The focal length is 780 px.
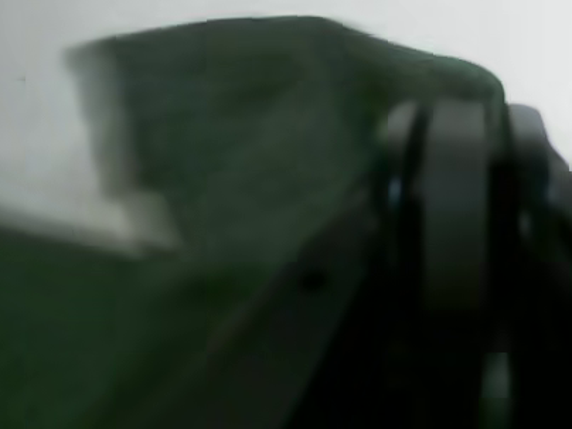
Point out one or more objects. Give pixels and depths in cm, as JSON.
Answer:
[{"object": "t-shirt", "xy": [238, 101], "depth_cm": 13.5}]

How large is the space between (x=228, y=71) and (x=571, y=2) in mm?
58

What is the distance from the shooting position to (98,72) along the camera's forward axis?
152 mm

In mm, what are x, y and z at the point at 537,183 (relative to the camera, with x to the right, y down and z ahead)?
(31, -4, 93)

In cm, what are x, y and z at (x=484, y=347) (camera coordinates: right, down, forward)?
(2.5, 1.7, 9.5)

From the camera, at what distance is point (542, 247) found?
0.088m

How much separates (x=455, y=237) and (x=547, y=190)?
1.4 centimetres

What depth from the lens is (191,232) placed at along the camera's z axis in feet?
0.454

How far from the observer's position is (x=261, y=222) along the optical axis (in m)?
0.133

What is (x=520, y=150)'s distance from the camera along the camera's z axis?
0.096 metres

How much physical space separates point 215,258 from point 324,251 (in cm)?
4.8

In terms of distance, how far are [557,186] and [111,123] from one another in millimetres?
85

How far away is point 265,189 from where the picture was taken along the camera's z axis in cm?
13.2

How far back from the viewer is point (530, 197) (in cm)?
9.2

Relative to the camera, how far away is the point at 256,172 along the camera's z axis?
0.133 metres
